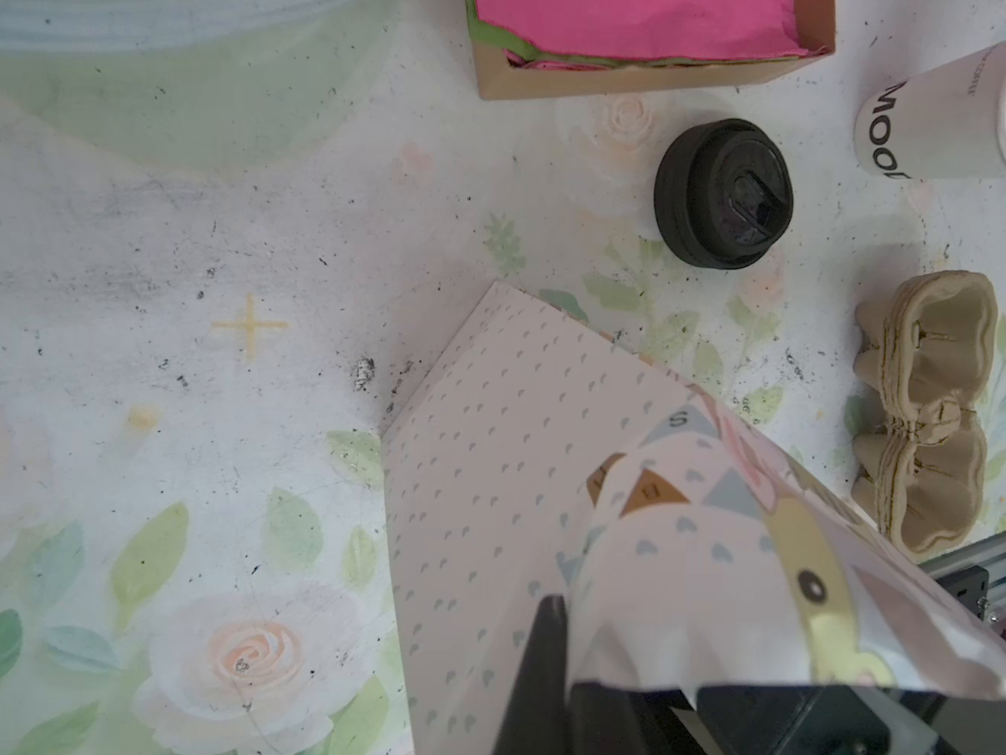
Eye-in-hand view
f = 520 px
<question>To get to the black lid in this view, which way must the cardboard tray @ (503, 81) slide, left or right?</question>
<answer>right</answer>
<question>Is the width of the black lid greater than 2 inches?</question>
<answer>yes</answer>
